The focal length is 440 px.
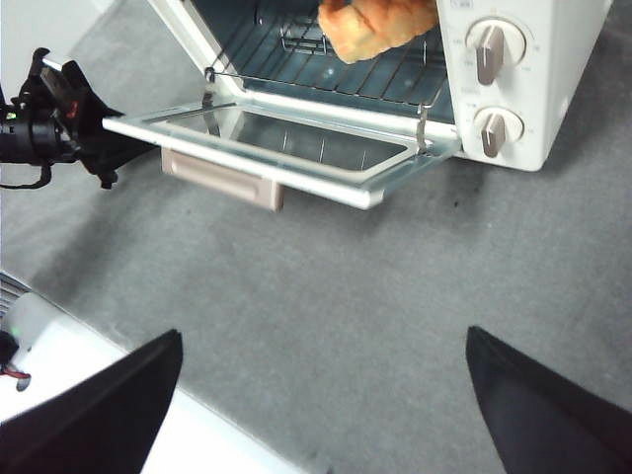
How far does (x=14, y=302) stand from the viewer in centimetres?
53.9

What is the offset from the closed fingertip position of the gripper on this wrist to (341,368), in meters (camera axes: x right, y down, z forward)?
(0.013, 0.081, 0.245)

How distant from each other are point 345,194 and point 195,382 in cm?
24.3

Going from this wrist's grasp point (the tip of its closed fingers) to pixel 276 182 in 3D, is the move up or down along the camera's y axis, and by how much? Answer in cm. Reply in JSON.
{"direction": "up", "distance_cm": 6.8}

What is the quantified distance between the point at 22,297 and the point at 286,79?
1.350 ft

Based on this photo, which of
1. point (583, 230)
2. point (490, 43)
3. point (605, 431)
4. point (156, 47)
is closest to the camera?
point (605, 431)

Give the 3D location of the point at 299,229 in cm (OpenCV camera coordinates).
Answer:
(-2.5, -0.6, 45.0)

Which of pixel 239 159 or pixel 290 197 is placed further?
pixel 290 197

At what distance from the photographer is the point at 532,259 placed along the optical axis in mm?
358

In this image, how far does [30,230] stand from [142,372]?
0.614 m

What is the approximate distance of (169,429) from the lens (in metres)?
0.394

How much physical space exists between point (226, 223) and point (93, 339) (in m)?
0.184

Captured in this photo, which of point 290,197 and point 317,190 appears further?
point 290,197

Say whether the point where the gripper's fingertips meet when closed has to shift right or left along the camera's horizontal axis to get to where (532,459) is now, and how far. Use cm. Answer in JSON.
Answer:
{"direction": "right", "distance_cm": 4.1}

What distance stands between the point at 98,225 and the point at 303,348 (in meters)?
0.332

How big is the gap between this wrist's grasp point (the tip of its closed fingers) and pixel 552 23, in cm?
23.1

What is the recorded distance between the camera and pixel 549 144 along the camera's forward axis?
0.348 m

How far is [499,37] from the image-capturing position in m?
0.263

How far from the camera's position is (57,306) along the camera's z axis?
51.6cm

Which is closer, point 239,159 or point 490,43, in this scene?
point 490,43

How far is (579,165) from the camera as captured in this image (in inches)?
15.01

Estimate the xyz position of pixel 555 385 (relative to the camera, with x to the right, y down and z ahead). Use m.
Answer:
(0.046, 0.030, 0.088)

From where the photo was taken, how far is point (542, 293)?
343 millimetres

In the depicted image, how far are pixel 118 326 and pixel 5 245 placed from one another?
0.266 meters

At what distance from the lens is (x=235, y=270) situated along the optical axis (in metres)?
0.454

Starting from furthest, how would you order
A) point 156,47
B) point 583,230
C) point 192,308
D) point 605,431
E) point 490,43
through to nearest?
point 156,47
point 192,308
point 583,230
point 490,43
point 605,431

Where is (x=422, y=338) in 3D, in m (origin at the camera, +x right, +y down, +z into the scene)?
(0.079, 0.082, 0.358)
